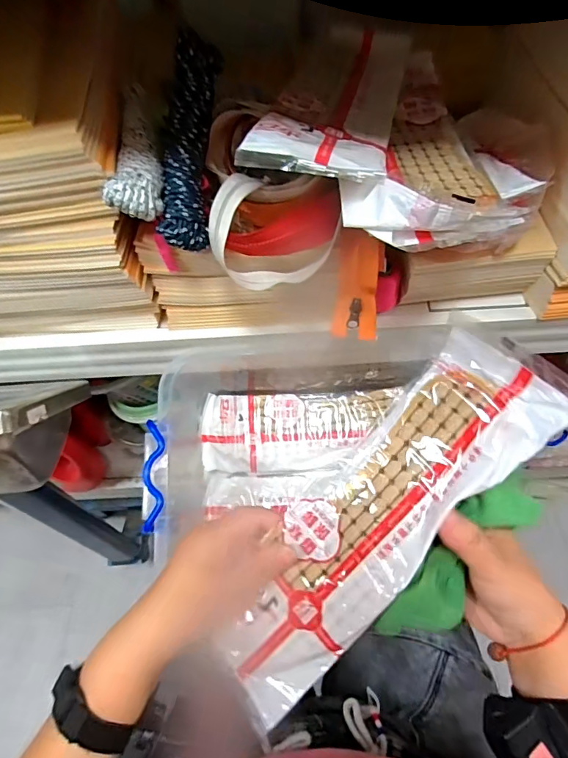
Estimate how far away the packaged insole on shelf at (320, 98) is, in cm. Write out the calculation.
Edge pixels: (235, 151), (387, 150)
Real size ≈ 12.5 cm
Size in pixels = √((387 − 235)² + (151 − 150)²) = 152 px
Focal length ≈ 450 px
Depth = focal length × real size / size in pixels = 450 × 12.5 / 152 = 37.0 cm
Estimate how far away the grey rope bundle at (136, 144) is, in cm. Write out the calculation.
Edge pixels: (134, 83), (133, 218)
Real size ≈ 10.9 cm
Size in pixels = √((134 − 133)² + (218 − 83)²) = 135 px
Depth = focal length × real size / size in pixels = 450 × 10.9 / 135 = 36.3 cm
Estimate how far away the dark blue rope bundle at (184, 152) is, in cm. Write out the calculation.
Edge pixels: (196, 32), (180, 248)
Real size ≈ 16.8 cm
Size in pixels = √((196 − 180)² + (248 − 32)²) = 217 px
Depth = focal length × real size / size in pixels = 450 × 16.8 / 217 = 34.8 cm
